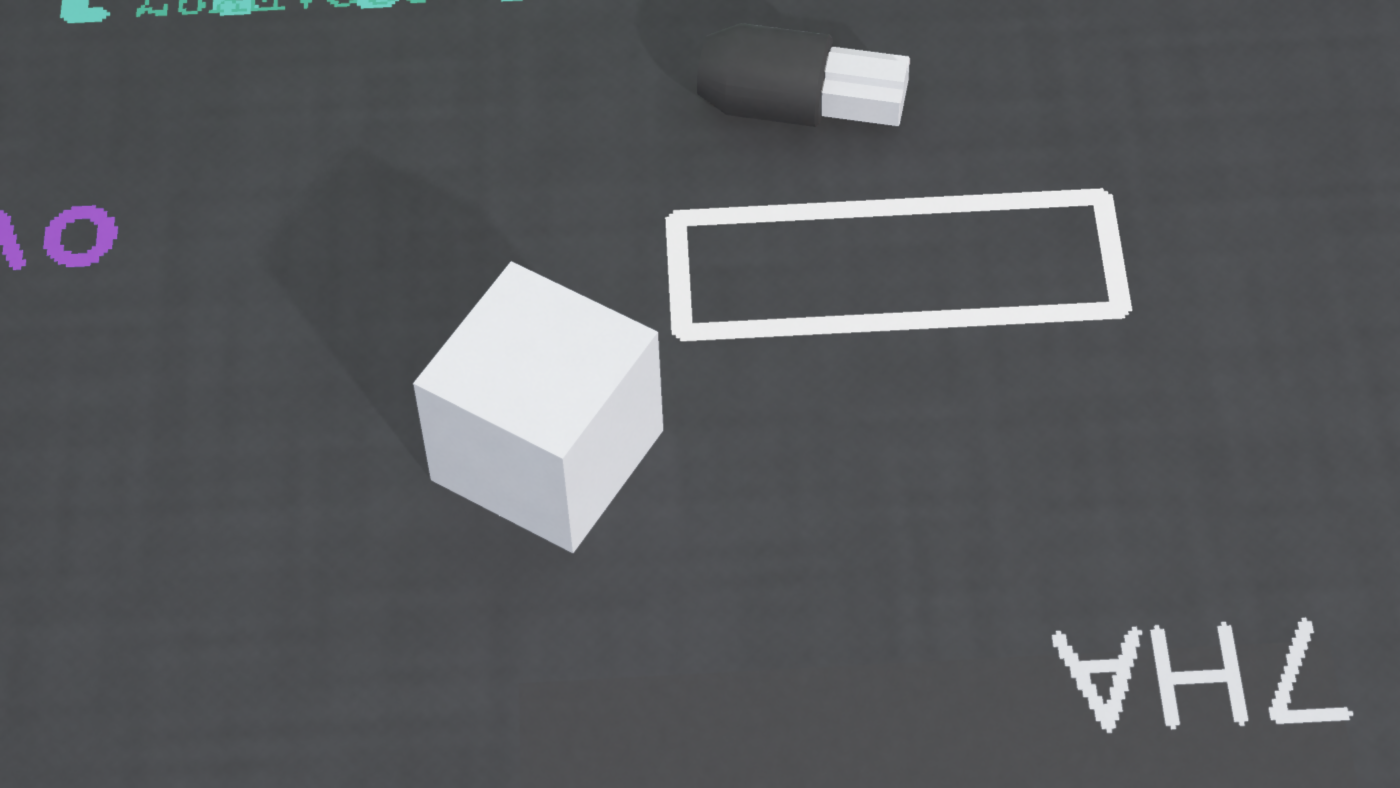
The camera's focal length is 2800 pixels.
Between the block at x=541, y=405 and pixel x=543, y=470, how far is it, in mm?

11 millimetres

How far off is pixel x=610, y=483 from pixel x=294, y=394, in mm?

62 millimetres

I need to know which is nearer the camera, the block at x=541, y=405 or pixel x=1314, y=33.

the block at x=541, y=405

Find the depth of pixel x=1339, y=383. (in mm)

494 millimetres

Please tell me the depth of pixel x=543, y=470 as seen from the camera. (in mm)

460 millimetres

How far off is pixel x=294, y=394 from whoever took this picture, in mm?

498 millimetres

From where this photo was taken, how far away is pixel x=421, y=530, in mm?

481 millimetres

